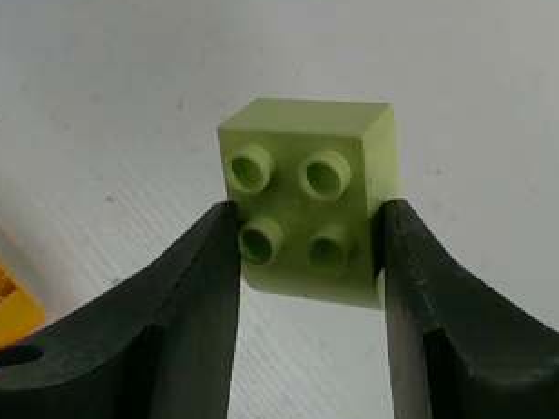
Depth-wise, which is further back, the spot at 363,42 or the spot at 351,216?
the spot at 363,42
Taking 25 inches as the threshold, is the spot at 60,278 beyond it from the camera?
no
From this vantage point, how far off is the spot at 325,8?
14.5 inches
How far does the spot at 304,340 lie from the point of view of this shot?
13.5 inches
what is distance between the spot at 363,42 and the spot at 325,8
1.1 inches
So how far away from us is the spot at 253,403 in this picture?
12.9 inches
